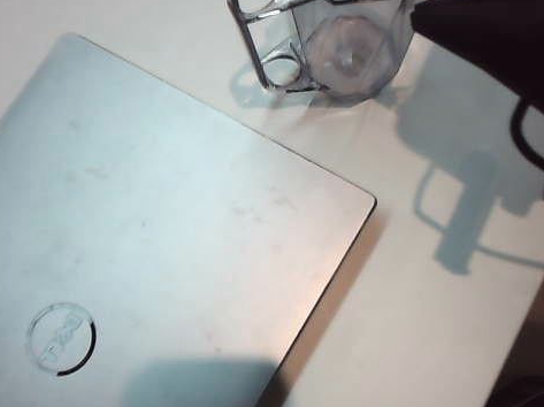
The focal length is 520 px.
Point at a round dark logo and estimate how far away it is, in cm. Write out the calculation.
Position in the image: (60, 336)
Opposite edges: (45, 369), (77, 305)
Span in pixels = √((77 - 45)² + (369 - 305)²) = 72 px
Actual span ≈ 3.9 cm
Depth = focal length · actual span / span in pixels = 520 · 3.9 / 72 = 28.2 cm
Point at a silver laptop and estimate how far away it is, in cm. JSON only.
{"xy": [120, 273], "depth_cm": 29.9}
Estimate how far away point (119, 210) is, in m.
0.306
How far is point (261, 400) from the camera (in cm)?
29.8
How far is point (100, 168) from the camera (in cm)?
31.2
